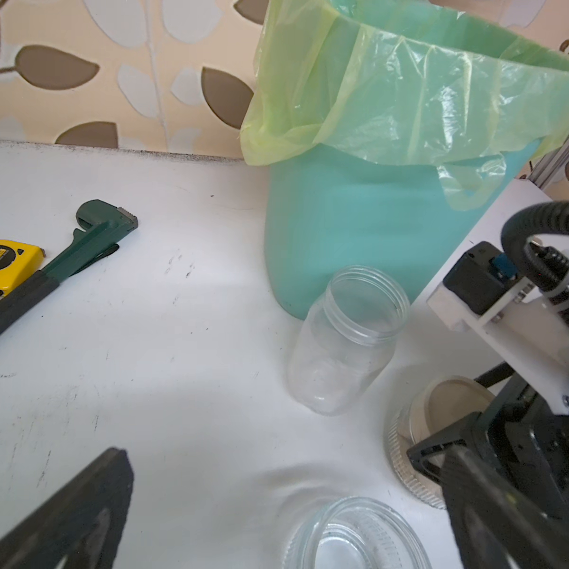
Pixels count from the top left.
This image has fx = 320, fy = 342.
quick check: the jar at column 356, row 318 left or right of the tool tip
Answer in a sentence. Answer: With respect to the fingers, the jar at column 356, row 318 is located on the right.
Along the approach direction, how far must the gripper still advance to reach the jar at column 356, row 318? Answer in a sentence. Answer: Measured along the approach axis, the fingertips are short of the jar at column 356, row 318 by 13.5 cm.
